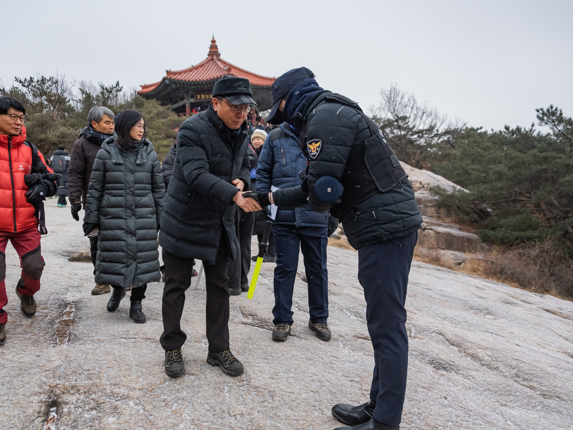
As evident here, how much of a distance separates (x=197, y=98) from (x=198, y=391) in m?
19.4

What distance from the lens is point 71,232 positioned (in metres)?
6.57

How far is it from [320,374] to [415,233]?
1.24 m

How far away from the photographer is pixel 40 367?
2398 millimetres

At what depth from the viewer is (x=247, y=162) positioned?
2.78 m

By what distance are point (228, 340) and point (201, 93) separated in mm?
19112

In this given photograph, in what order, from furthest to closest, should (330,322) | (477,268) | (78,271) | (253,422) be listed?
(477,268) > (78,271) > (330,322) > (253,422)

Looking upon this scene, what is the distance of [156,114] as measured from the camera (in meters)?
17.9

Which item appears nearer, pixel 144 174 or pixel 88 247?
pixel 144 174

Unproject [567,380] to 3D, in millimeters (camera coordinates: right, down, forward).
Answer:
(2262, 1335, 3120)

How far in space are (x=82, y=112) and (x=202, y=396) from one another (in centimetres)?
2024

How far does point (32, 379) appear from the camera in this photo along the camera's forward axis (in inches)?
89.0

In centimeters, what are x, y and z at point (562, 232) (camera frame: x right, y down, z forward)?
(767, 49, 1077)

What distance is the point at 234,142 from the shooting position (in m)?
2.54

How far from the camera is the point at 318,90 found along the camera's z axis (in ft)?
7.44

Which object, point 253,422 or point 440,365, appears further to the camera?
point 440,365

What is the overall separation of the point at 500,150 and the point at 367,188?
48.3 ft

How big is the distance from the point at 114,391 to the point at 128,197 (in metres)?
1.71

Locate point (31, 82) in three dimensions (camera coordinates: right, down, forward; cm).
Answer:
(-1350, -703, 1962)

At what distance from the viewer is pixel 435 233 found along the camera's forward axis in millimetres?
12562

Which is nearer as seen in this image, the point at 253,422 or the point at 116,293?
the point at 253,422

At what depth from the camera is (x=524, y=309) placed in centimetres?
542

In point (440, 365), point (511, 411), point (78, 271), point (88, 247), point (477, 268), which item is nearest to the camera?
point (511, 411)
